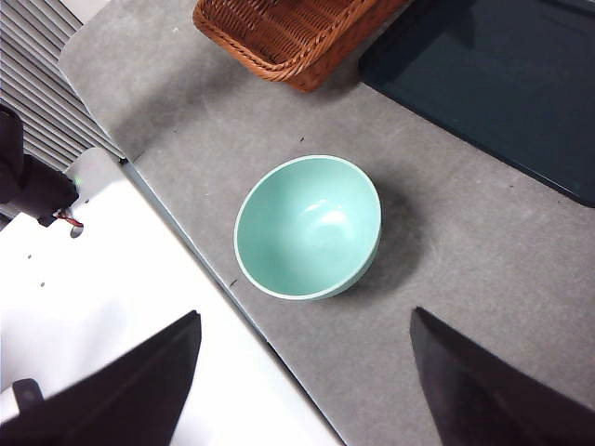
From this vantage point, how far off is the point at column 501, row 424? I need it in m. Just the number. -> 0.076
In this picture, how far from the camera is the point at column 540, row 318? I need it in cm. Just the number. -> 28.7
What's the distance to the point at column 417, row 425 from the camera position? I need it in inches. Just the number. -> 11.3
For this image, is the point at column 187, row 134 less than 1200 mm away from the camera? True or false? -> True
